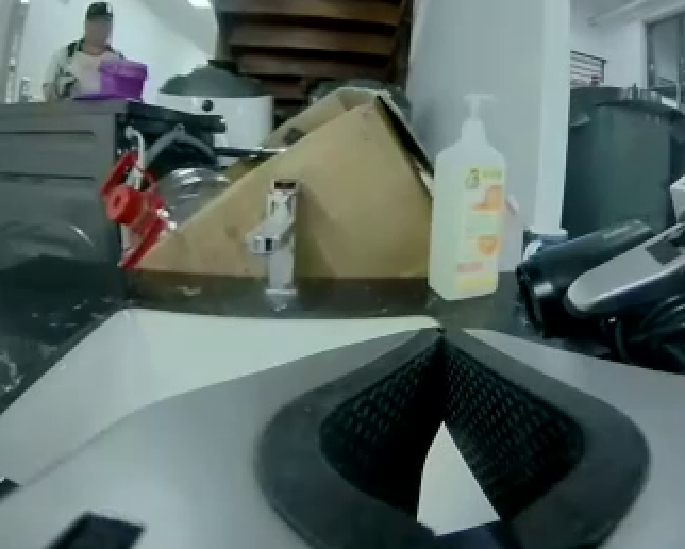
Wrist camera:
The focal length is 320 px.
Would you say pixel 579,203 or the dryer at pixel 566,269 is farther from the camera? Pixel 579,203
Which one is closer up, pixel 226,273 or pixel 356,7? Pixel 226,273
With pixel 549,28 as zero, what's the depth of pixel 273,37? Approximately 133.9 cm
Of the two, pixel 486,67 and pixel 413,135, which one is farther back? Pixel 486,67
